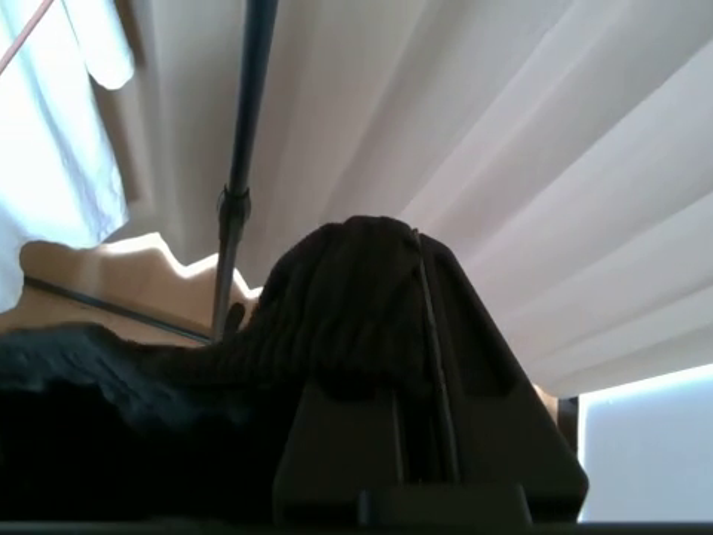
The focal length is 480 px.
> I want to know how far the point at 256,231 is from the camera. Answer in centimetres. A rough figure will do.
approx. 105cm
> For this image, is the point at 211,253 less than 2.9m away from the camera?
yes
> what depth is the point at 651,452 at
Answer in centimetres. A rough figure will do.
approx. 114cm
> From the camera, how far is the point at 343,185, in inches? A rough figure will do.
approx. 38in
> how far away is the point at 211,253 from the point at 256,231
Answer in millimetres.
approx. 308mm
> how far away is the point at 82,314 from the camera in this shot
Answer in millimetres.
approx. 1182mm
